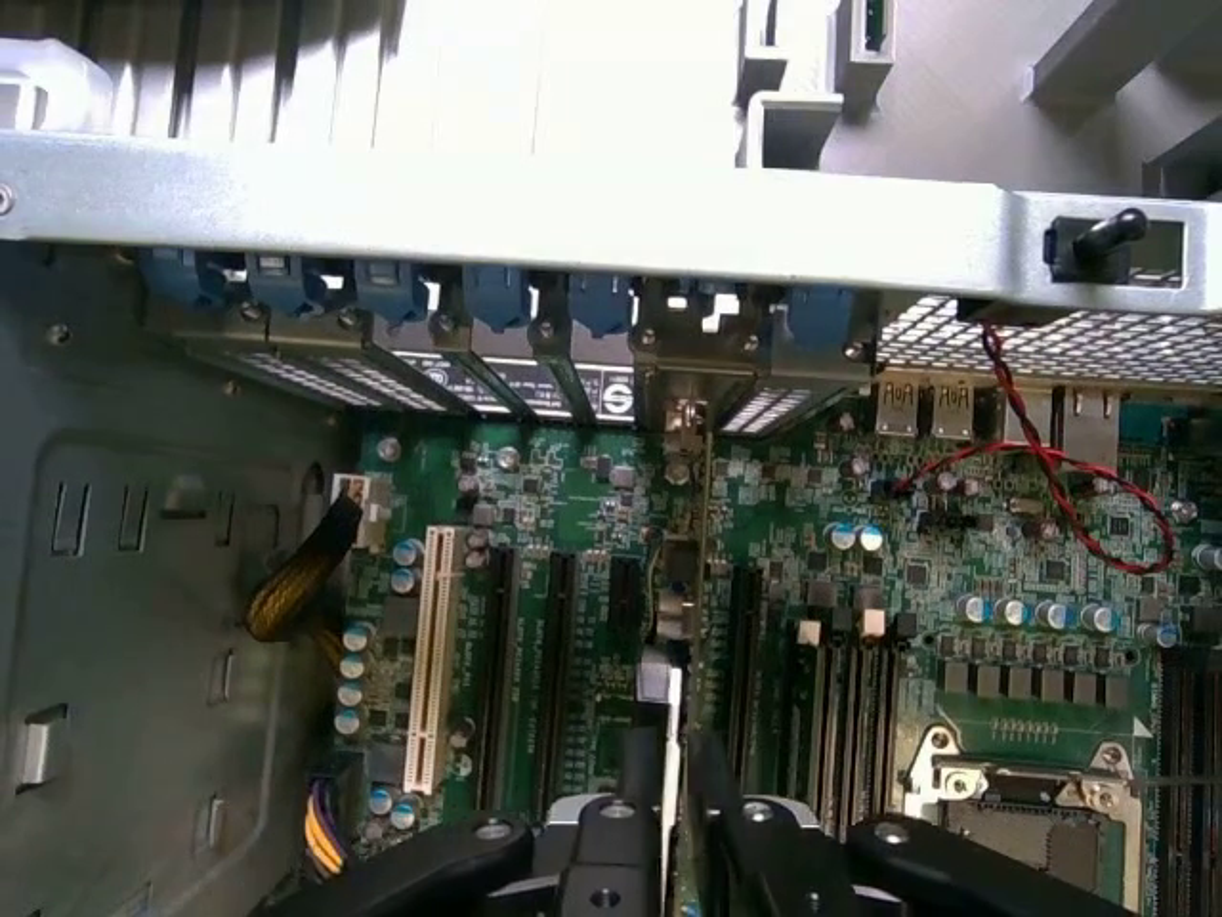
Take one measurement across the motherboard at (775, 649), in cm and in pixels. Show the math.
Real span ~ 28.0 cm
Opposite edges: (345, 638), (1192, 661)
Span in the image = sqrt((1192 - 345)**2 + (661 - 638)**2) = 847 px
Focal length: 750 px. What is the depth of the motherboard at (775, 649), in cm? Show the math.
Distance from the camera = focal length * real span / span in the image = 750 * 28.0 / 847 = 24.8 cm
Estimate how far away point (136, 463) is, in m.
0.16
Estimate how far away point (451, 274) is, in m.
0.15
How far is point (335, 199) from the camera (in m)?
0.11
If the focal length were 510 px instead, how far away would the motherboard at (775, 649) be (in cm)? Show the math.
Distance from the camera = focal length * real span / span in the image = 510 * 28.0 / 847 = 16.9 cm
